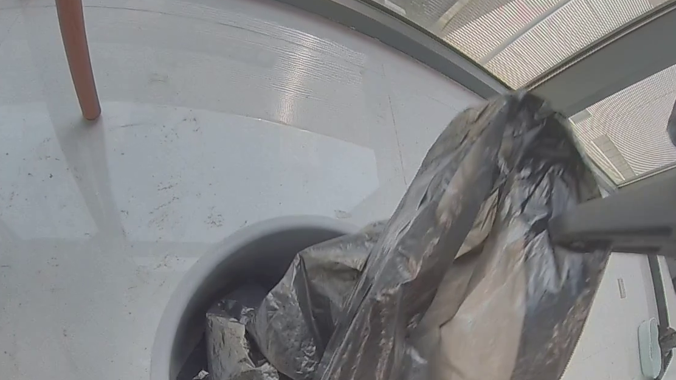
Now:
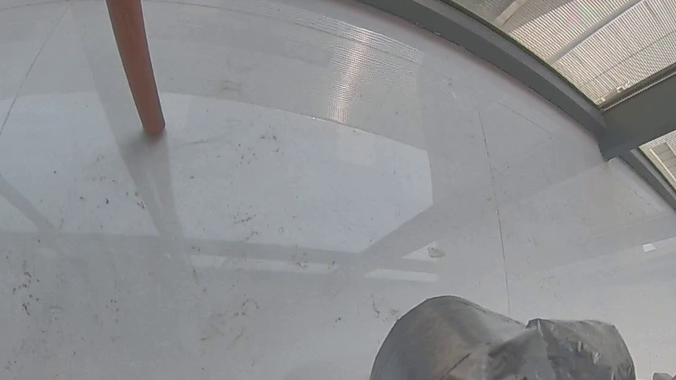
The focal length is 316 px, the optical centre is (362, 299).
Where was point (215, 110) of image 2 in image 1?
[144, 99]
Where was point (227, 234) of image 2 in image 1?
[152, 201]
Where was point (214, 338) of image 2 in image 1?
[141, 288]
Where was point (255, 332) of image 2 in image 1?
[177, 283]
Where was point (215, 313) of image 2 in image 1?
[141, 267]
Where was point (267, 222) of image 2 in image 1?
[188, 191]
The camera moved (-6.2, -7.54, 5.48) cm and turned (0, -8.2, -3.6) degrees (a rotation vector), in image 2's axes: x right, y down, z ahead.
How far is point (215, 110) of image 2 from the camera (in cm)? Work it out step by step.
Same point in image 1: (144, 99)
Lens distortion: too large to triangulate
Depth by eye ≈ 39.0 cm
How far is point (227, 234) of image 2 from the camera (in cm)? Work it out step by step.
Same point in image 1: (152, 201)
Lens distortion: too large to triangulate
Depth by eye ≈ 37.2 cm
